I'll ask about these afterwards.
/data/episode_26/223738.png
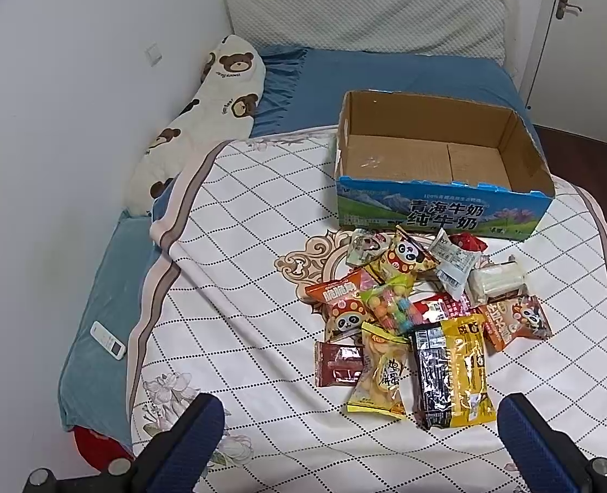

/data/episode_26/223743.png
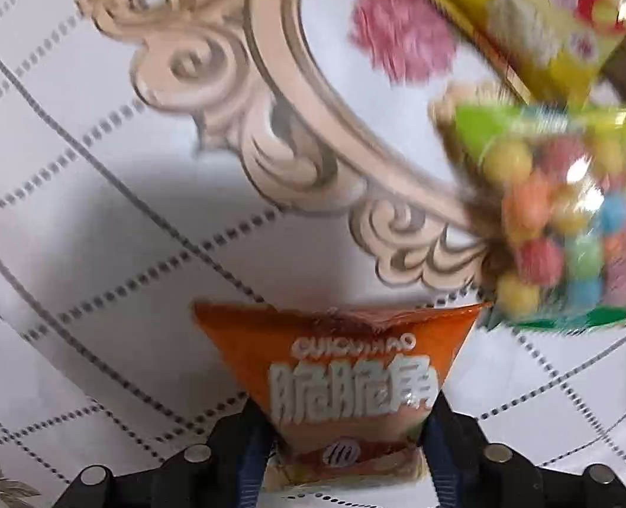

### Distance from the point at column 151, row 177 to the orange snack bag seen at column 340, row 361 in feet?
Between the orange snack bag seen at column 340, row 361 and the point at column 151, row 177, the distance is 0.3 feet.

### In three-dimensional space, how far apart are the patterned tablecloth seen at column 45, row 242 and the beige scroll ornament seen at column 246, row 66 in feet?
The 3D distance between the patterned tablecloth seen at column 45, row 242 and the beige scroll ornament seen at column 246, row 66 comes to 0.3 feet.

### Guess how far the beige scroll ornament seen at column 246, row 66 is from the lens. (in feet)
The picture puts the beige scroll ornament seen at column 246, row 66 at a depth of 0.4 feet.

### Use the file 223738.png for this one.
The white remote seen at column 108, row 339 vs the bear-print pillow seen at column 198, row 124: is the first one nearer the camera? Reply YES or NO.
YES.

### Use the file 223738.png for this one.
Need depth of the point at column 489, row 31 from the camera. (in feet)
The depth at the point at column 489, row 31 is 4.1 feet.

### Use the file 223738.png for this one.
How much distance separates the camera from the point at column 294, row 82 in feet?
The range from the camera to the point at column 294, row 82 is 4.6 feet.

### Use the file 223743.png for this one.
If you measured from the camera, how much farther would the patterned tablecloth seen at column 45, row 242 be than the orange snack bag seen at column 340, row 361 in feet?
Measured from the camera, the patterned tablecloth seen at column 45, row 242 sits behind the orange snack bag seen at column 340, row 361 by 0.1 feet.

